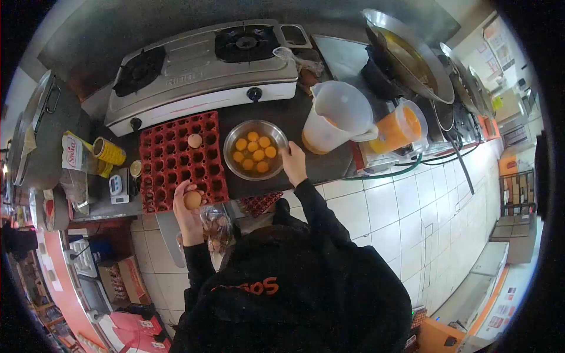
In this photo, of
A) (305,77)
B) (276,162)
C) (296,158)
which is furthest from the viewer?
(305,77)

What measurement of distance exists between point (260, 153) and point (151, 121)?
0.376m

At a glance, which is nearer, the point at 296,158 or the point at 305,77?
the point at 296,158

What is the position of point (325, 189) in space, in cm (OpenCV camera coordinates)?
(44.2, 11.0, 144.5)

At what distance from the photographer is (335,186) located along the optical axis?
4.725 feet

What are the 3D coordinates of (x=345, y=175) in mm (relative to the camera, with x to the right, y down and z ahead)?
(245, 0, 576)

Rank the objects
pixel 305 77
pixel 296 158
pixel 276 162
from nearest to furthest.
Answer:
pixel 296 158
pixel 276 162
pixel 305 77

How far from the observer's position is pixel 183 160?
499 mm

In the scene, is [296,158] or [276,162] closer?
[296,158]

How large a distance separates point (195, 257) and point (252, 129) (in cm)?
38.9

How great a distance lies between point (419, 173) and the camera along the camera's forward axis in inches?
61.72

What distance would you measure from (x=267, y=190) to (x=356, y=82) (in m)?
0.965

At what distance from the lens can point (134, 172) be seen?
1.634 ft

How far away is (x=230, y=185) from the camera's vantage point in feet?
4.364

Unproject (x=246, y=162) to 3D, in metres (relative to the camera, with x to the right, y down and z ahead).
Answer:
(-0.073, -0.036, 0.512)

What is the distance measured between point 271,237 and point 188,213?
0.221 meters

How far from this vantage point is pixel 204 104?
48.6 centimetres

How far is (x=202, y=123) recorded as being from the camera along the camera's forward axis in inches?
19.95

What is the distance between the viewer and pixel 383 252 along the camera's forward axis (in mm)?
1369

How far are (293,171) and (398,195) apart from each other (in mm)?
1606

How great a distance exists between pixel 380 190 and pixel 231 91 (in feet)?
5.081

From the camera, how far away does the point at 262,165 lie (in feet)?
1.707
